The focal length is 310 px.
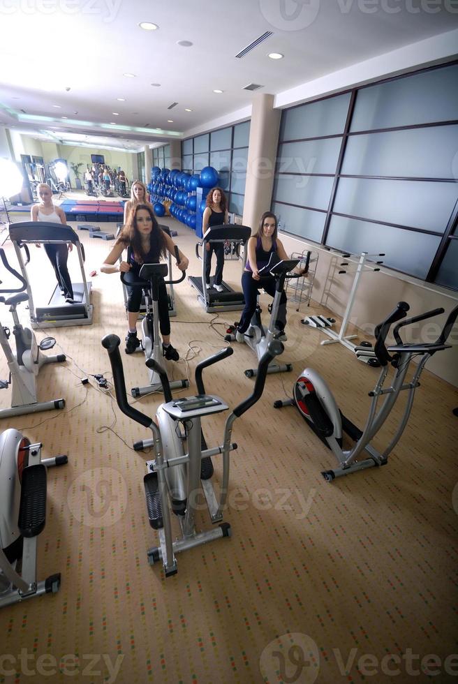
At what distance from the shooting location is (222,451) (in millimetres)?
1345

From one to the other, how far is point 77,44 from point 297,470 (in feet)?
17.2

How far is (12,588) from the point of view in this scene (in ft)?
4.52

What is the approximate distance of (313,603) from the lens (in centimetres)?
144

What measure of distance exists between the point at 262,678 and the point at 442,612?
0.90m

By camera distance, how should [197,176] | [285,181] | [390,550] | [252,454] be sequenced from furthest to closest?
[197,176], [285,181], [252,454], [390,550]

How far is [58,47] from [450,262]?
5.28 metres

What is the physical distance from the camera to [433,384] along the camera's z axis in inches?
124

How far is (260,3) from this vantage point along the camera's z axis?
101 inches

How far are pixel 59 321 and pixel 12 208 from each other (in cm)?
1053

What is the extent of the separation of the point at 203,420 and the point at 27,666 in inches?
58.4

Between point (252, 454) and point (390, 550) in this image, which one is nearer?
point (390, 550)

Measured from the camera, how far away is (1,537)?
1.34 metres

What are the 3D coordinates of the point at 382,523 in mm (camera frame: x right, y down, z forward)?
(893, 1056, 1801)

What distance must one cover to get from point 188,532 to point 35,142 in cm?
2432

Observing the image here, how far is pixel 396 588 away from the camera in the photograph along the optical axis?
1521 millimetres

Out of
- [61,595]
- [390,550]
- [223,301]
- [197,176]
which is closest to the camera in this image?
[61,595]

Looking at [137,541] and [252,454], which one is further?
[252,454]

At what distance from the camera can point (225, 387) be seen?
2.83 metres

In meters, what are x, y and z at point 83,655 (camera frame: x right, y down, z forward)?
(-0.58, 1.24, 1.23)

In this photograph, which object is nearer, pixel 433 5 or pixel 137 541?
pixel 137 541

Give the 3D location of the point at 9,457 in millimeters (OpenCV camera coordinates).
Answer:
(-1158, 609, 1636)

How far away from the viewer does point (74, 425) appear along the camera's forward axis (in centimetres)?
229
